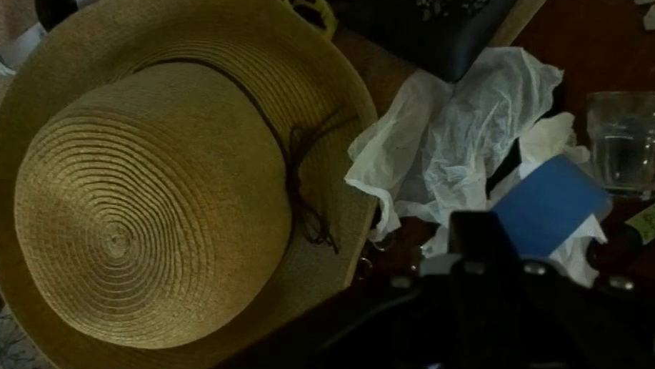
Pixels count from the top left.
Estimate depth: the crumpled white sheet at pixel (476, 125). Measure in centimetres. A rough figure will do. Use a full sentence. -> The range from the camera to the crumpled white sheet at pixel (476, 125) is 33 cm.
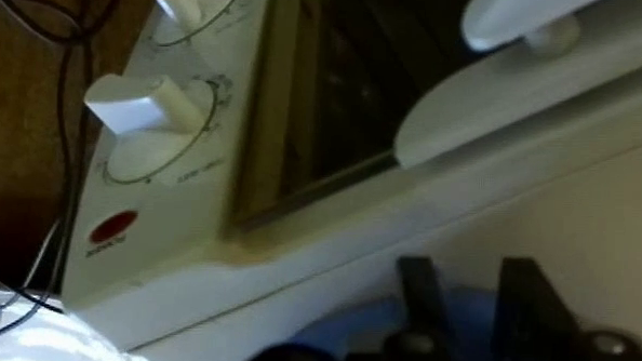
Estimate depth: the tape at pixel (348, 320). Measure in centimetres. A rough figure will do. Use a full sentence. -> The range from the camera to the tape at pixel (348, 320) is 19 cm.
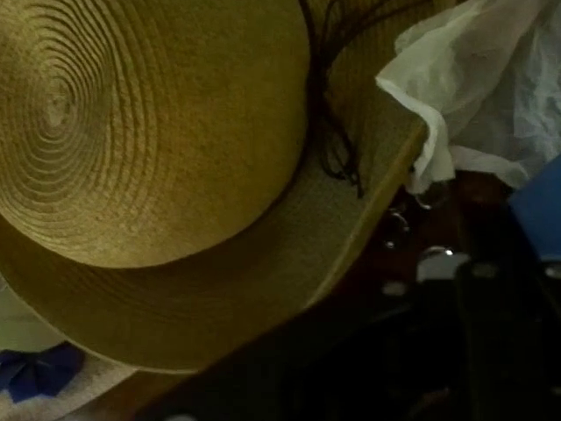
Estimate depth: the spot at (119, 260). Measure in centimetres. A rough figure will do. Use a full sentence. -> The range from the camera to the spot at (119, 260) is 31 cm.
